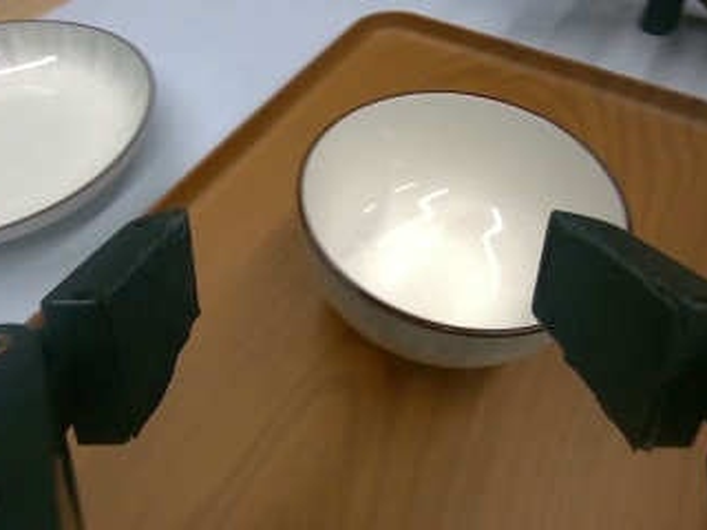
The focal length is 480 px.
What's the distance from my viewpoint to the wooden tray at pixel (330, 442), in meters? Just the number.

0.183

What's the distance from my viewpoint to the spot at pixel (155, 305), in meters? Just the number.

0.084

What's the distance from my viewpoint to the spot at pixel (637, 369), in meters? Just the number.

0.080

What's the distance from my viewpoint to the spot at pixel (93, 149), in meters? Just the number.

0.266

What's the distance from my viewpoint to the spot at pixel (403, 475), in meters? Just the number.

0.177

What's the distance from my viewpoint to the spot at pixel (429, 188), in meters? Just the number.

0.214

